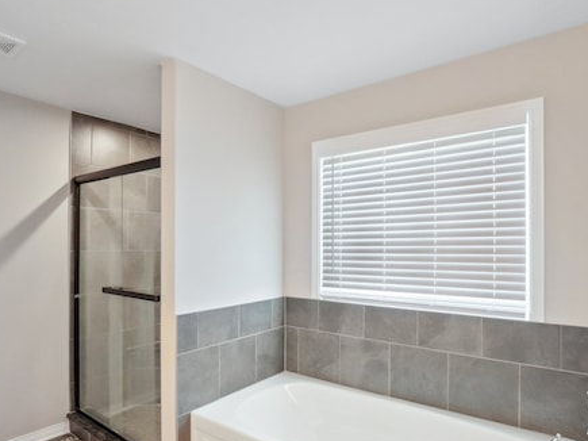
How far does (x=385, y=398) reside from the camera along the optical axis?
92.2 inches

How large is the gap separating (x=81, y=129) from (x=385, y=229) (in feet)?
7.93

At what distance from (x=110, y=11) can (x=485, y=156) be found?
198cm

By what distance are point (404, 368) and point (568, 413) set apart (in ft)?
2.55

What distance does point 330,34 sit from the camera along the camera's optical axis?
1989mm

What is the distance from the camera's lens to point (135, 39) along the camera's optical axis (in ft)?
6.36

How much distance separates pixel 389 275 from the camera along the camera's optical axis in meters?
2.46

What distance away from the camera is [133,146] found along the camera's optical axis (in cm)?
328

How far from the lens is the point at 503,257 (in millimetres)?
2094

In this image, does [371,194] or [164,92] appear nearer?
[164,92]

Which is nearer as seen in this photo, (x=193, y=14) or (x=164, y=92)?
(x=193, y=14)

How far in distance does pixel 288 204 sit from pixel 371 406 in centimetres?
146

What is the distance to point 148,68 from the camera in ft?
7.36

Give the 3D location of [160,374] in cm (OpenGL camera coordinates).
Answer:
(-79, -90, -214)

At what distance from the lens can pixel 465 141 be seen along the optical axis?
7.37 ft

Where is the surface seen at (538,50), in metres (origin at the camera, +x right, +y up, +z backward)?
(1.20, 0.83, -2.07)

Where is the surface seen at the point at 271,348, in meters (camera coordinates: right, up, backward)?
(-0.17, -0.92, -2.69)

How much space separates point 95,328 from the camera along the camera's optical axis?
2713mm

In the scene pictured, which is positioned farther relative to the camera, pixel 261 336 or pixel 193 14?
pixel 261 336

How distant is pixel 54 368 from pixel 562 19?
12.0 ft

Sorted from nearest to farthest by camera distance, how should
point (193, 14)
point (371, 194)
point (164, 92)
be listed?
point (193, 14) → point (164, 92) → point (371, 194)

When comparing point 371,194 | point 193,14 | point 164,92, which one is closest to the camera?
point 193,14

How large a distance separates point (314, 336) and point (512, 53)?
2014mm
